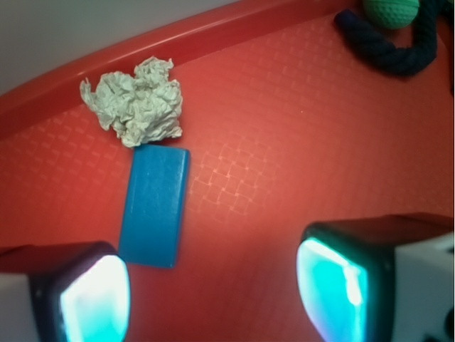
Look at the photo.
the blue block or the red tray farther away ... the red tray
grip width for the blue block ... 29 millimeters
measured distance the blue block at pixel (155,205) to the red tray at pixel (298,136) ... 92 millimeters
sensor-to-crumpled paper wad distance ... 115 millimeters
